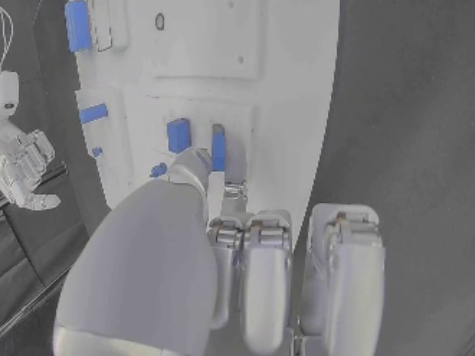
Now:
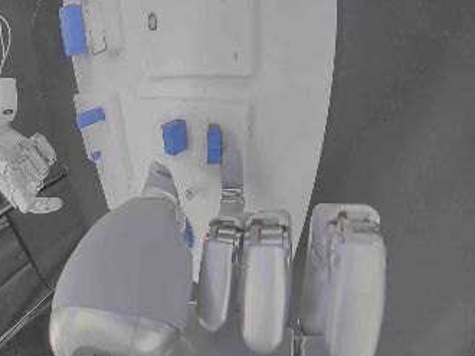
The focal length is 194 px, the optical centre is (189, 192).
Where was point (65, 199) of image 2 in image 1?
[63, 196]
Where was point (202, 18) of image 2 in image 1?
[209, 20]
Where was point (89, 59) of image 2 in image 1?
[93, 56]
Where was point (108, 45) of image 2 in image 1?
[114, 42]
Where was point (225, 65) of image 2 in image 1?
[230, 67]
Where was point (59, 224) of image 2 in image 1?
[56, 220]
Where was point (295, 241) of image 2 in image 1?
[294, 241]
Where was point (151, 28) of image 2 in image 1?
[159, 28]
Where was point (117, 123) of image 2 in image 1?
[120, 120]
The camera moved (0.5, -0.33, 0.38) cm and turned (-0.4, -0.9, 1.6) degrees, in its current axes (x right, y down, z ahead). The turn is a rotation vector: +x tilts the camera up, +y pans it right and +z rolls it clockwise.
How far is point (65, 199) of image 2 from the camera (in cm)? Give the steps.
In image 1: (63, 196)
Lens distortion: too large to triangulate
Depth by eye ≈ 104.3 cm
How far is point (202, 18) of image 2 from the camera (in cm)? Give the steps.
In image 1: (209, 20)
Lens distortion: too large to triangulate
Depth by eye ≈ 11.7 cm
